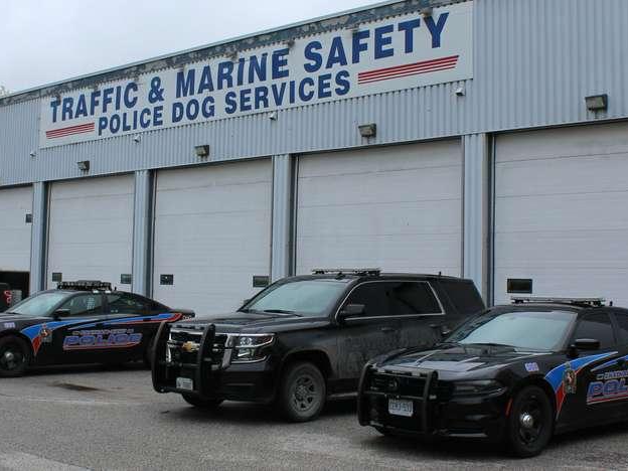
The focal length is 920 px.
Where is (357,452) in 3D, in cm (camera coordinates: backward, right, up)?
(-852, 40, -200)

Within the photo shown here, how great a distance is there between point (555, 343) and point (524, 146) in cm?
743

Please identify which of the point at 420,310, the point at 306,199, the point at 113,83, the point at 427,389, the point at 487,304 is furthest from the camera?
the point at 113,83

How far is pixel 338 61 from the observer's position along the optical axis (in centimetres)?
1862

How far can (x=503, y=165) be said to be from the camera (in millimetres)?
16269

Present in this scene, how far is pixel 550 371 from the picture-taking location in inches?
343

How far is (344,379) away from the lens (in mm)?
10723

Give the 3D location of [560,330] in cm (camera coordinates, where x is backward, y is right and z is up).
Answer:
(-937, 246, -95)

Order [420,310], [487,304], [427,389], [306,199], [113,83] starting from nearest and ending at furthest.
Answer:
1. [427,389]
2. [420,310]
3. [487,304]
4. [306,199]
5. [113,83]

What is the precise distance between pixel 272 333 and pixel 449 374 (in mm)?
2383

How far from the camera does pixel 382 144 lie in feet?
58.6

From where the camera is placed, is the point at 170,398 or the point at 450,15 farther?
the point at 450,15

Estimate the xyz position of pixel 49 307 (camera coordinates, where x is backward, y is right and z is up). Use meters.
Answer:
(-14.86, -4.33, -1.18)

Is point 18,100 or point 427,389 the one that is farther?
point 18,100

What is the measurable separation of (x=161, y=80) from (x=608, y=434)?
50.9 feet

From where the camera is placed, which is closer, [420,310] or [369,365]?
[369,365]

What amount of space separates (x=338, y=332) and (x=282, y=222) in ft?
28.9

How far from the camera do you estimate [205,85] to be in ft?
69.7

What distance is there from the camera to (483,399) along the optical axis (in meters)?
8.20

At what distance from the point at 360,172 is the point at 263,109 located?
2.97 metres

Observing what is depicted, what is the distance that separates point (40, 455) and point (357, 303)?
444 cm

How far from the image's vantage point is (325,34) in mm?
18885

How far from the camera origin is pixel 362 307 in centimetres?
1055
